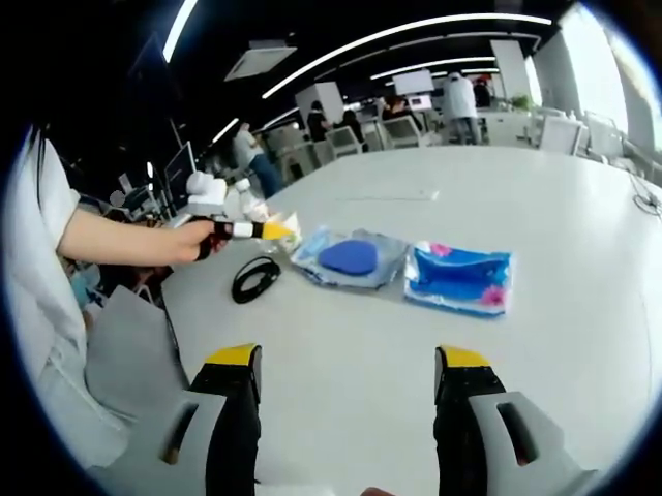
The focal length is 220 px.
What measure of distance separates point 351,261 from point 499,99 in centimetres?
523.1

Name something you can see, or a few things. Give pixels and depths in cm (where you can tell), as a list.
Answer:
- black cable coil (253, 276)
- clear bag (351, 257)
- blue packet (458, 276): 24.3 cm

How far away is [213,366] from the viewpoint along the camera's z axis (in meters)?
0.08

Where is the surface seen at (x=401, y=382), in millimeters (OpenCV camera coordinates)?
(57, 127, 180)

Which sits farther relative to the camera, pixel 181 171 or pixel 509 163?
pixel 181 171

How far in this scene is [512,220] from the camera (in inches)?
12.19

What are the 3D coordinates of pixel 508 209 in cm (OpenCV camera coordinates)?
(32.9, -8.6, 33.9)

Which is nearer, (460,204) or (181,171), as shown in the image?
(460,204)

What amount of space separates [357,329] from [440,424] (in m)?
0.19

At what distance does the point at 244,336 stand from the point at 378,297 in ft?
0.68

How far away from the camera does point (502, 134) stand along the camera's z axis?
2010 mm

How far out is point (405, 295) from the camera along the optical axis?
261 mm

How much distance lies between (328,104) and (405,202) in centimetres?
493.4

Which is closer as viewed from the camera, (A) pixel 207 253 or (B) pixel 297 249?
(A) pixel 207 253

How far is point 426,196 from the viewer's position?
480 millimetres

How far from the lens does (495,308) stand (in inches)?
7.68

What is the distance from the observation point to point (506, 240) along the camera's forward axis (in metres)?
0.28

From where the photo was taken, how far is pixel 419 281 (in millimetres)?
267
